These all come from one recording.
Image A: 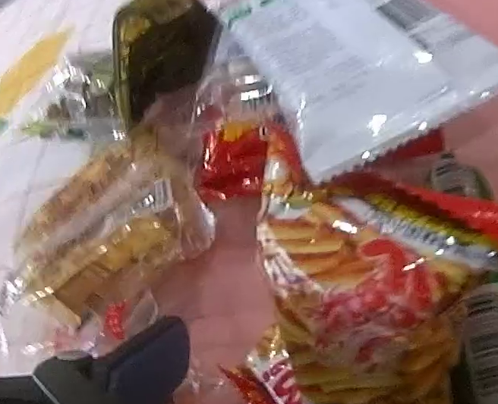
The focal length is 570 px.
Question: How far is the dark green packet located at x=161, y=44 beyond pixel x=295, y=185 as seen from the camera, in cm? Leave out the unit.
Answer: 12.8

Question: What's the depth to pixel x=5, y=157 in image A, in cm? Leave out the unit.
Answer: 36.9

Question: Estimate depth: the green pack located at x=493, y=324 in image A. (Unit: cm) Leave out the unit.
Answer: 11.4

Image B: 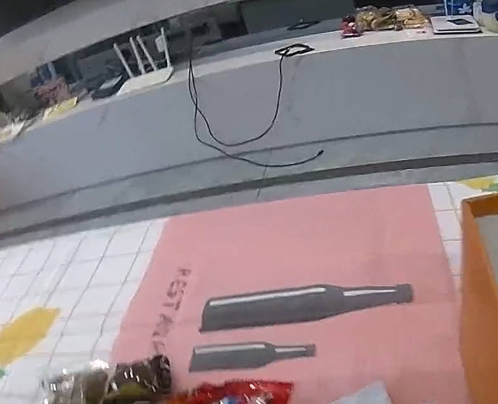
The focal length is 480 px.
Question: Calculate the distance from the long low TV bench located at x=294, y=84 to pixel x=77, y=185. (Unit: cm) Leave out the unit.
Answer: 92.5

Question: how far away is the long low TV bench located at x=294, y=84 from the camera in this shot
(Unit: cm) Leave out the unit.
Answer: 147.4

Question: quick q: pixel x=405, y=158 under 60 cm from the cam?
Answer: no

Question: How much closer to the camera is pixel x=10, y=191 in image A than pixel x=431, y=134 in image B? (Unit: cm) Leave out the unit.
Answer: 110.8

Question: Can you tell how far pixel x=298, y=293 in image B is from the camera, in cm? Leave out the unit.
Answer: 38.8

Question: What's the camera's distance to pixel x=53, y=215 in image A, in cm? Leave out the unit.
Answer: 25.1

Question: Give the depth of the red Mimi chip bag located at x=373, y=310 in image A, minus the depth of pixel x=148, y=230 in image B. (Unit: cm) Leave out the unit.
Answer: -44.7

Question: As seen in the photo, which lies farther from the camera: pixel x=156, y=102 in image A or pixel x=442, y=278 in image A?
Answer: pixel x=156, y=102 in image A

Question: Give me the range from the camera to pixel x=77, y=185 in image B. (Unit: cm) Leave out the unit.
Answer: 182.0

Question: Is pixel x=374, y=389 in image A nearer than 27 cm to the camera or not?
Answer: yes

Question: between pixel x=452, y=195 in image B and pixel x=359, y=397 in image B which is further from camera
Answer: pixel x=452, y=195 in image B

